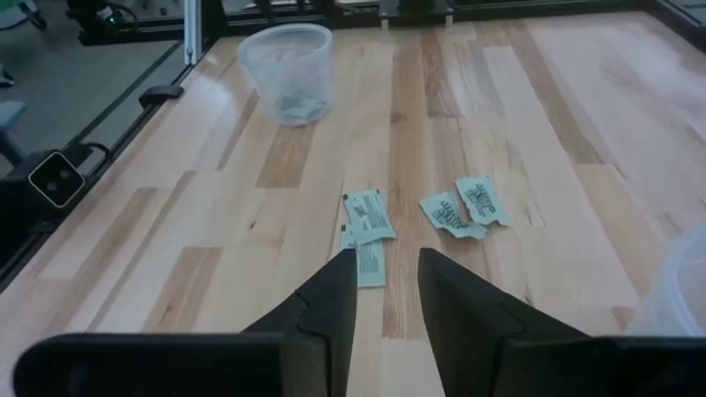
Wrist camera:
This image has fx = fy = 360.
Prompt: Camera-to-loose sachets near (x=370, y=221) range, in m? Digits only.
Response: 0.312

